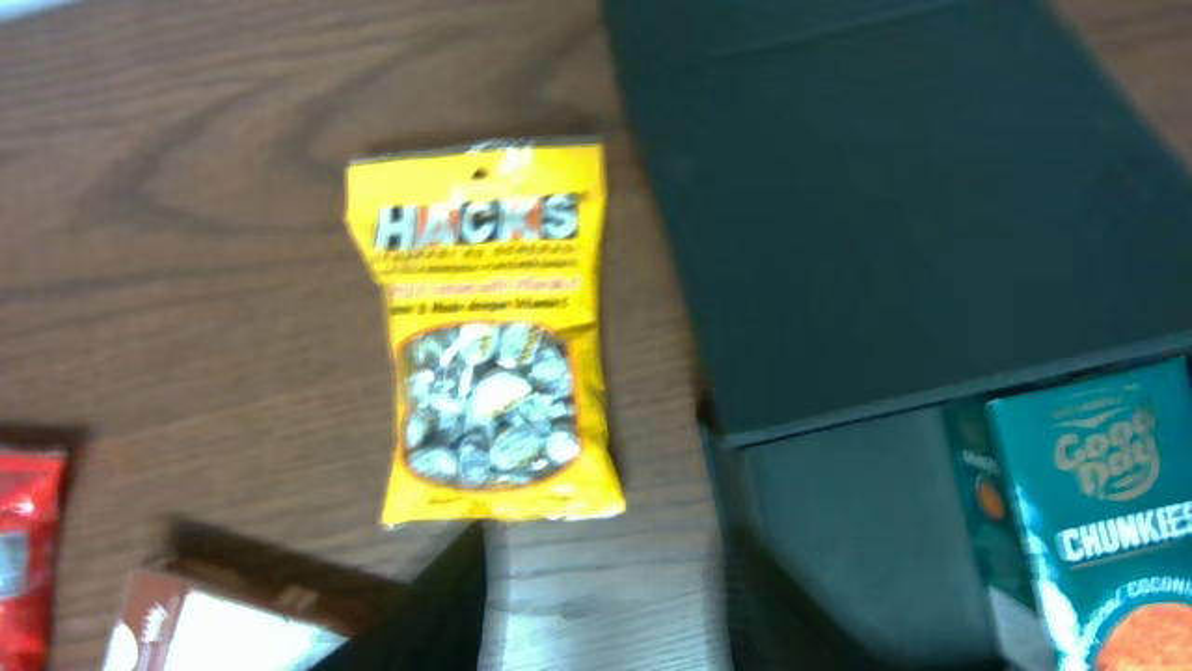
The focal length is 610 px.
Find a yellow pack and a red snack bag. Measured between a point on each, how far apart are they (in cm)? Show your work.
Yellow pack: at (474, 217), depth ≈ 25.9 cm
Red snack bag: at (30, 468), depth ≈ 27.1 cm
Difference across the image ≈ 23.2 cm
Depth difference = 27.1 − 25.9 = 1.2 cm
Total distance = √(difference across the image² + depth difference²) = √(23.2² + 1.2²) = 23.2 cm
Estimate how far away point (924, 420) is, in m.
0.282
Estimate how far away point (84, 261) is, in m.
0.292
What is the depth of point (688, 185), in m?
0.252
